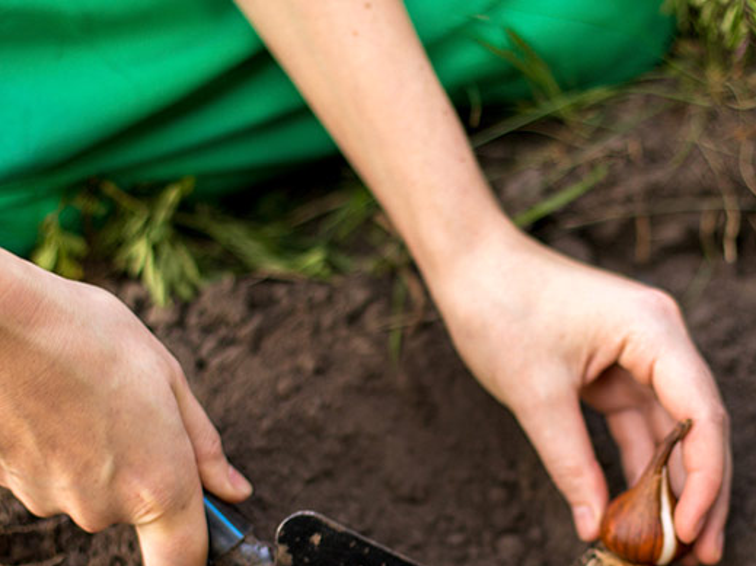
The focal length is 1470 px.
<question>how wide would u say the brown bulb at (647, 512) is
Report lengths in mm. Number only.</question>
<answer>37</answer>
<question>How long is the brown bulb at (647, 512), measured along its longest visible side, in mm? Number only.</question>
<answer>60</answer>
